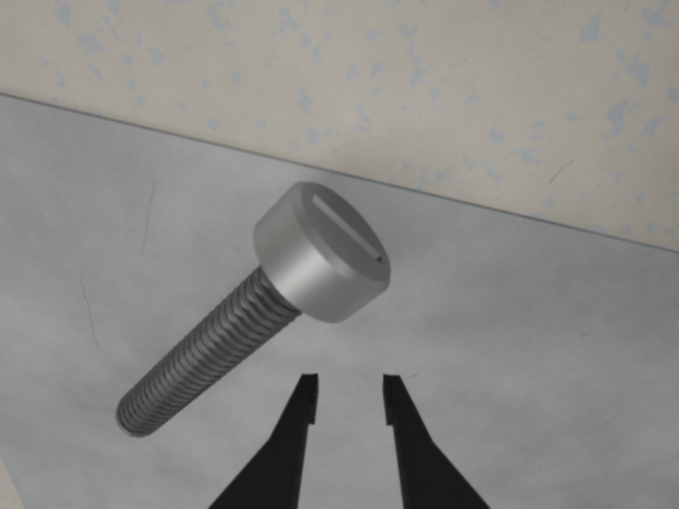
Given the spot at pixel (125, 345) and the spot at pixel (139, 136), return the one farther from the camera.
the spot at pixel (125, 345)
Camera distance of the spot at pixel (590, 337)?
0.135m
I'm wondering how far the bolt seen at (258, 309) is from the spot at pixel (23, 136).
0.091m
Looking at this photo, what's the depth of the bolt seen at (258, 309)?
0.104m
